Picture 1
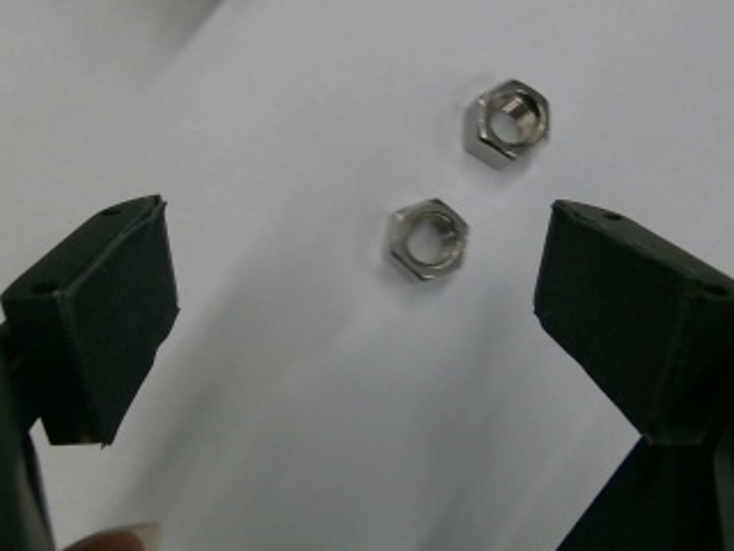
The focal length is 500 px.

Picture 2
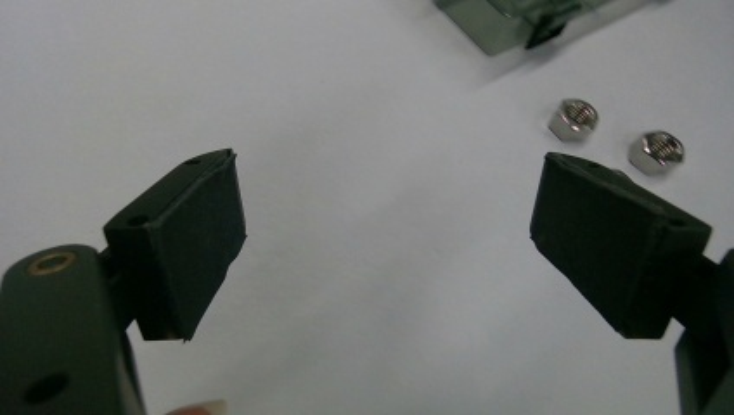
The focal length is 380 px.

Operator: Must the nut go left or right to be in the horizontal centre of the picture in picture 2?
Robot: left
